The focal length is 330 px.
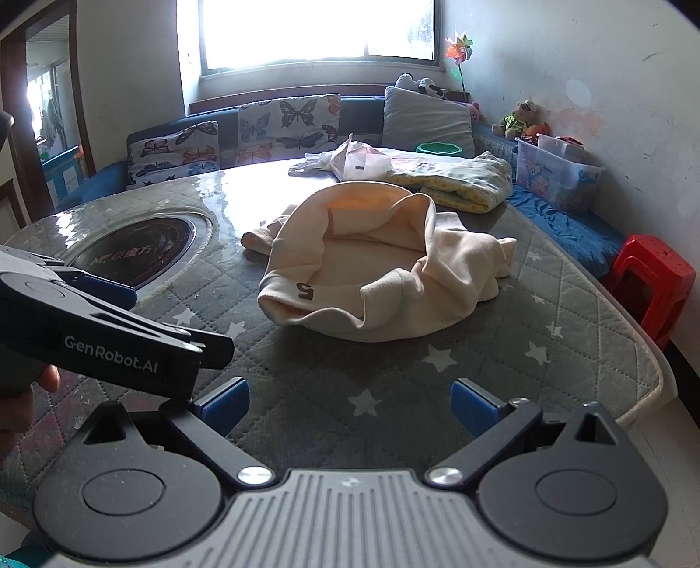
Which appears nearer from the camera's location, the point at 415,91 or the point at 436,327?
the point at 436,327

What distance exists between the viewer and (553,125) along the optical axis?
1.350m

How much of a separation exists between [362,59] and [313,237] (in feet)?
8.984

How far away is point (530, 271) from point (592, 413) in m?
0.296

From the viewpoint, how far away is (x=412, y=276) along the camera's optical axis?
0.755 feet

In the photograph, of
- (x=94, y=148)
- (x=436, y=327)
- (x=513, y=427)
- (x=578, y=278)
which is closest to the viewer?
(x=513, y=427)

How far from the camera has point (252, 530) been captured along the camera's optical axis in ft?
0.131

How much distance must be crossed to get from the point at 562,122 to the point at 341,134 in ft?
4.296

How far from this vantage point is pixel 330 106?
166.3 centimetres

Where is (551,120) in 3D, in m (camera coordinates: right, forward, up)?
(1.133, 1.352, 1.021)

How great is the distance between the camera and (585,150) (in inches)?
44.80

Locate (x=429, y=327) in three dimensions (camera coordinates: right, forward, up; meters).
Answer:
(0.061, 0.243, -0.019)

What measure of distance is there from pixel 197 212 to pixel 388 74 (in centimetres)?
255.0

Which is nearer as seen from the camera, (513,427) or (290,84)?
(513,427)

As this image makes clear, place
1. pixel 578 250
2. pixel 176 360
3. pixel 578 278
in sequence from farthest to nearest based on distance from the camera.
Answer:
pixel 578 250 → pixel 578 278 → pixel 176 360

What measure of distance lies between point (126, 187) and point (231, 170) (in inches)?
53.81

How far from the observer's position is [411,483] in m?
0.053

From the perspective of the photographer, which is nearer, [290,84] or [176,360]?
[176,360]

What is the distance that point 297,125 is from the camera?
1.665 m

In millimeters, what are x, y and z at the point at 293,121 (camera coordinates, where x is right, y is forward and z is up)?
(-322, 1650, 1047)

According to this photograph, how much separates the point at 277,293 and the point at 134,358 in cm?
15.3

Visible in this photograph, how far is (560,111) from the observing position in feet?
4.114

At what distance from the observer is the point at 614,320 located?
25.9cm
